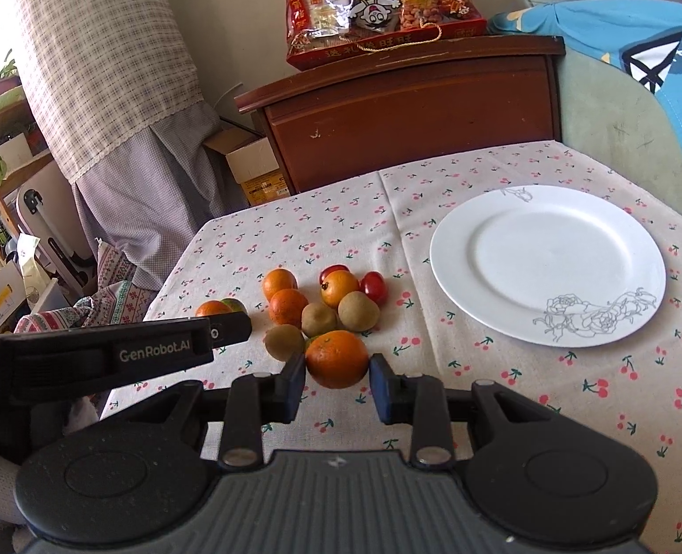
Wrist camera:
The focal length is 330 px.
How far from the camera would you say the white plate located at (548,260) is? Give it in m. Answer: 0.222 meters.
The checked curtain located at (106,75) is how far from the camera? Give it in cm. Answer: 40.5 centimeters.
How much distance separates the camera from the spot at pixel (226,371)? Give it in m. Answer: 0.238 meters.
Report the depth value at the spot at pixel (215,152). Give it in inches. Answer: 25.1 inches.
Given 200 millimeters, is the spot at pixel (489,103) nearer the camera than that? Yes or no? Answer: No.
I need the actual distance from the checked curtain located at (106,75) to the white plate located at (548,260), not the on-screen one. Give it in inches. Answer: 28.5 inches.
